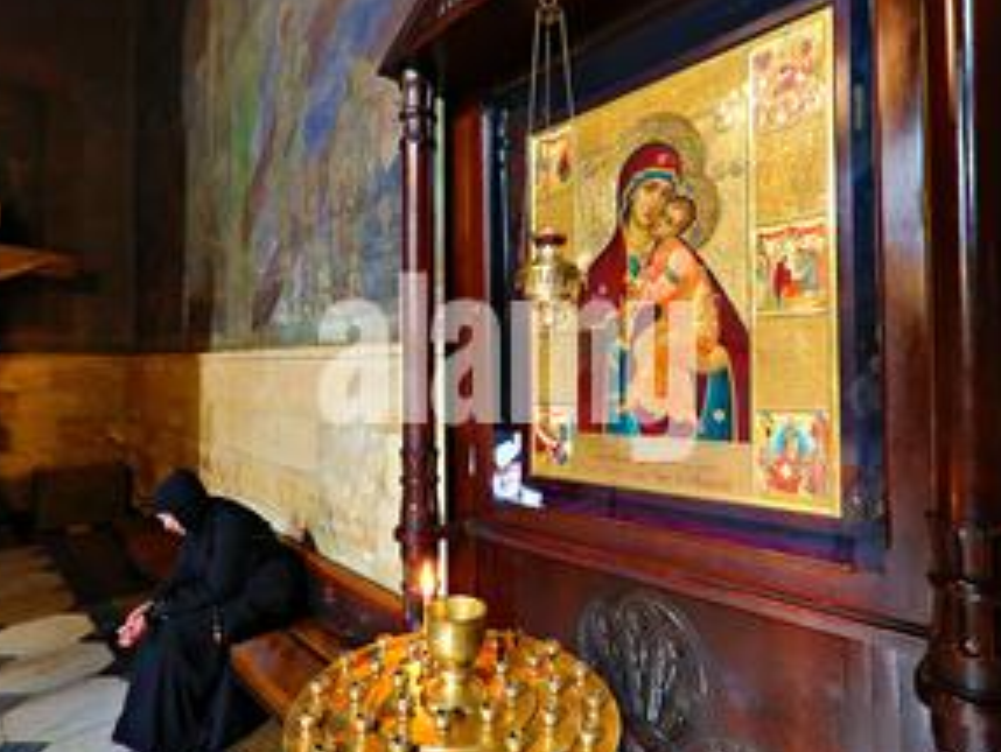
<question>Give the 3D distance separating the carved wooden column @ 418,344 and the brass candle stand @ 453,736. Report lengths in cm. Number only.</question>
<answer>104.6</answer>
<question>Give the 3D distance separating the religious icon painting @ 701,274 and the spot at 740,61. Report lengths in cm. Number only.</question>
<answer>40.7</answer>
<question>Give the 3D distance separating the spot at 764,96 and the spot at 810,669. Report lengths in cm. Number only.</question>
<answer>105.1</answer>
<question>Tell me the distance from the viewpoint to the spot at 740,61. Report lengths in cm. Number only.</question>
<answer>146.0</answer>
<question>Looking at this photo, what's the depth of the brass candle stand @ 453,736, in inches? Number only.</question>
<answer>49.0</answer>
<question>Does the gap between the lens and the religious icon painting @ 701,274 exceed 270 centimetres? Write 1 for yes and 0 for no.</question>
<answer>0</answer>
